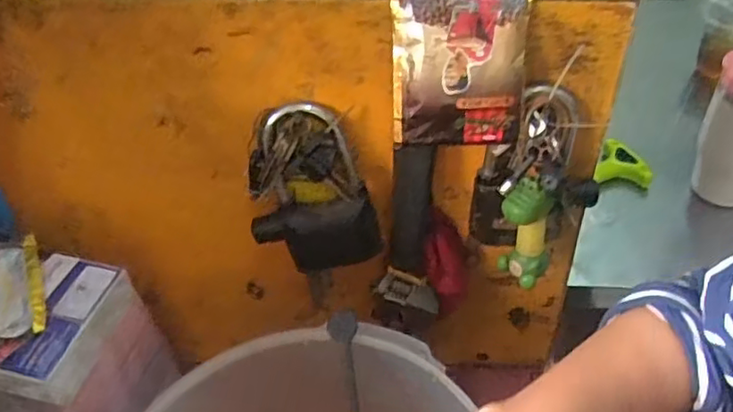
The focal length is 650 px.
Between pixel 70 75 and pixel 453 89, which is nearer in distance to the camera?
pixel 453 89

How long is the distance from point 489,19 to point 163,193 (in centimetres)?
30.1

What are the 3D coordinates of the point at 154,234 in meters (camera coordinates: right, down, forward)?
(-0.183, 0.025, 0.579)

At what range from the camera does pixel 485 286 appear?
58.8 centimetres

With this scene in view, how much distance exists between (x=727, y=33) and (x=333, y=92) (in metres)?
0.68

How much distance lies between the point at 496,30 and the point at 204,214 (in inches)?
11.61

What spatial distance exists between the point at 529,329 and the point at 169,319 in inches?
14.30

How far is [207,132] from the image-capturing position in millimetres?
495

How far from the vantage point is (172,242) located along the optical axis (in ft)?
1.91

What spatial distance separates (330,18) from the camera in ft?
1.36

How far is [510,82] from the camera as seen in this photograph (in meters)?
0.41

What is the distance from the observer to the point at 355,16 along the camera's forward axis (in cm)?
41.2

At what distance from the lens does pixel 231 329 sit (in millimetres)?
683

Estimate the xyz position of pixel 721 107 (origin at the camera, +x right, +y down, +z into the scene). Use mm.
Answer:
(389, -108, 684)

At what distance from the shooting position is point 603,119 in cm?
44.4

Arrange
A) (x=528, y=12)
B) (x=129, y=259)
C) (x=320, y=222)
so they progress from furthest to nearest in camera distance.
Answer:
(x=129, y=259), (x=320, y=222), (x=528, y=12)

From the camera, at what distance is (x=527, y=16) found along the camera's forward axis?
0.39m

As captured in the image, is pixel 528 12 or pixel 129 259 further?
pixel 129 259

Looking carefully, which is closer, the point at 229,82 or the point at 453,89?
the point at 453,89

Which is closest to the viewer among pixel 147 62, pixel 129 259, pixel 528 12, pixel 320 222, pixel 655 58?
pixel 528 12

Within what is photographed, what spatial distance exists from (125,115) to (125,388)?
0.23 meters

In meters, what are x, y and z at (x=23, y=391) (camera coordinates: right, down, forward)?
(-0.243, 0.133, 0.483)

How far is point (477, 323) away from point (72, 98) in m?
0.40
